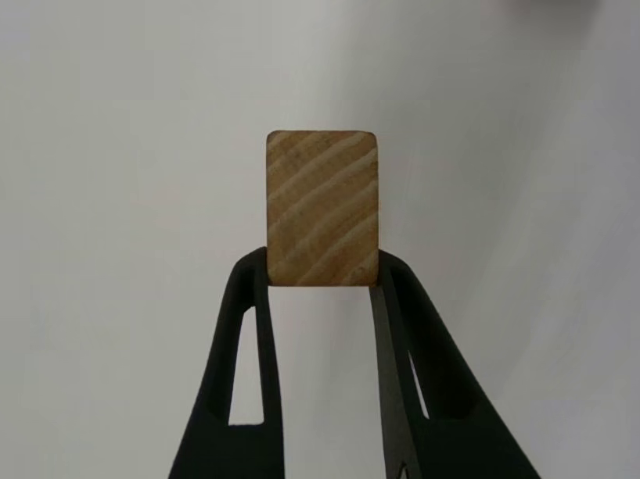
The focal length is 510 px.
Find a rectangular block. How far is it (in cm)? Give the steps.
Pixel: (320, 161)
Edges: (322, 130), (322, 285)
Span in the image = 285 - 130 = 155 px
Real span ≈ 3.3 cm
Depth = focal length * real span / span in the image = 510 * 3.3 / 155 = 10.9 cm
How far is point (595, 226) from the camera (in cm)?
22.5
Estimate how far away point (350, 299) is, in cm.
26.4
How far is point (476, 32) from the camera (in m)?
0.199
